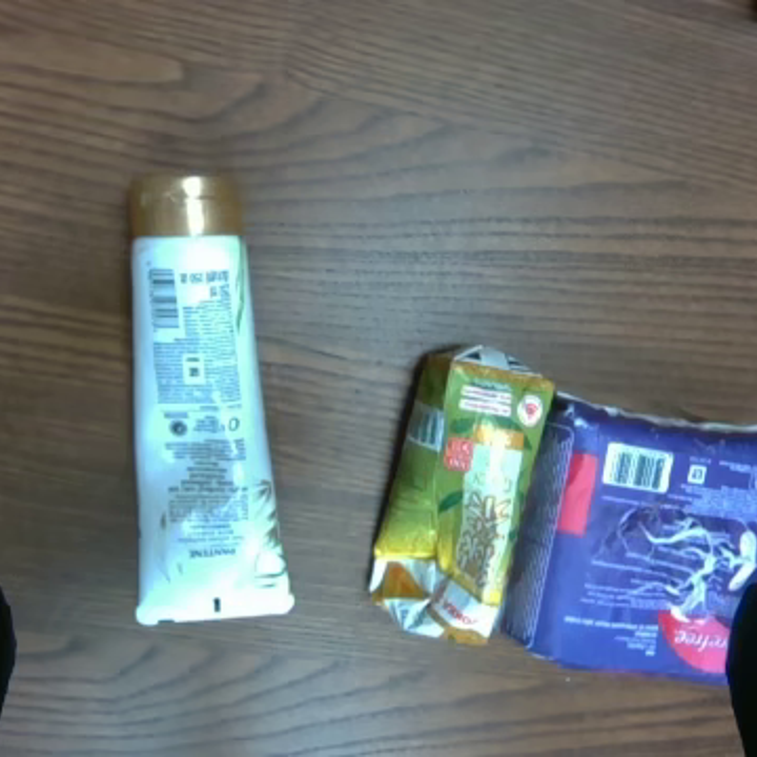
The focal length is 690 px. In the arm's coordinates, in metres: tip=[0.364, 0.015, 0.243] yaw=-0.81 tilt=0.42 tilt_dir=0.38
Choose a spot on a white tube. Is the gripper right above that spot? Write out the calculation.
White tube: at (213, 560)
Where the gripper would land: (273, 411)
Gap right in the image ≈ -0.029 m
Gap up in the image ≈ -0.069 m
Image right, in the arm's axes = (cos(yaw), sin(yaw)) = (cos(-0.81), sin(-0.81)) = (0.689, -0.724)
Image up, in the arm's axes = (-sin(yaw), cos(yaw)) = (0.724, 0.689)
Move = gap right * image right + gap up * image up = -0.029 * (0.689, -0.724) + (-0.069) * (0.724, 0.689) = (-0.070, -0.027) m
New position = tip + move = (0.364, 0.015) + (-0.070, -0.027) = (0.294, -0.012) m
Length of the move = sqrt((-0.070)^2 + (-0.027)^2) = 0.075 m
Lined up (within 0.02 m)? 0.075 >= 0.02, so no
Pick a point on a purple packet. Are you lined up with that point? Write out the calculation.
Purple packet: at (661, 495)
Where the gripper would land: (273, 411)
Gap right in the image ≈ 0.176 m
Gap up in the image ≈ -0.033 m
Image right, in the arm's axes = (cos(yaw), sin(yaw)) = (cos(-0.81), sin(-0.81)) = (0.689, -0.724)
Image up, in the arm's axes = (-sin(yaw), cos(yaw)) = (0.724, 0.689)
Move = gap right * image right + gap up * image up = 0.176 * (0.689, -0.724) + (-0.033) * (0.724, 0.689) = (0.097, -0.150) m
New position = tip + move = (0.364, 0.015) + (0.097, -0.150) = (0.461, -0.135) m
Length of the move = sqrt(0.097^2 + (-0.150)^2) = 0.179 m
Lined up (within 0.02 m)? 0.179 >= 0.02, so no
